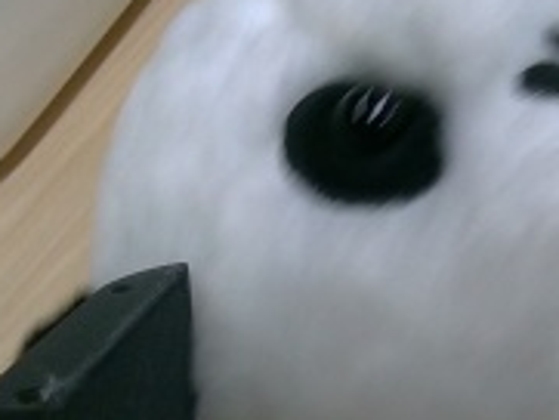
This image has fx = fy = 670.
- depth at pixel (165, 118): 10.0 centimetres.
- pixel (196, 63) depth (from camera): 10.0 centimetres.
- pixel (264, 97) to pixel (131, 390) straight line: 4.1 centimetres.
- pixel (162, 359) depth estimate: 8.5 centimetres.
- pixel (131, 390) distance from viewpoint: 7.7 centimetres.
